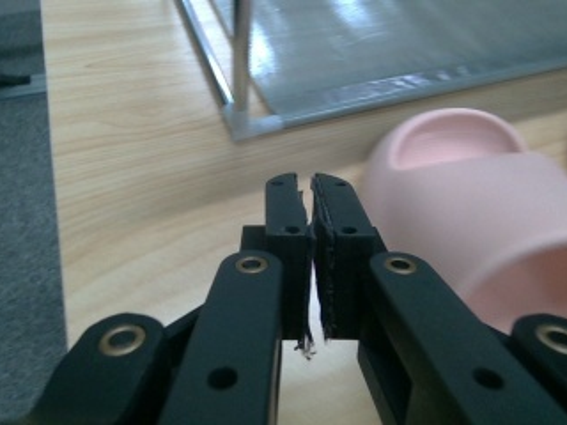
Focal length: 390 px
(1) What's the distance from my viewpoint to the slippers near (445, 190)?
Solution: 17.8 cm.
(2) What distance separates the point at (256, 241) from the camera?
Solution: 9.1 cm.
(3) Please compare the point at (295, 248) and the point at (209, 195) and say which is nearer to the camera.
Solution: The point at (295, 248).
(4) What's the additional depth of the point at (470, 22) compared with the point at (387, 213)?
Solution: 16.5 cm.
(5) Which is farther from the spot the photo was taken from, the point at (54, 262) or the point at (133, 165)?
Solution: The point at (54, 262).
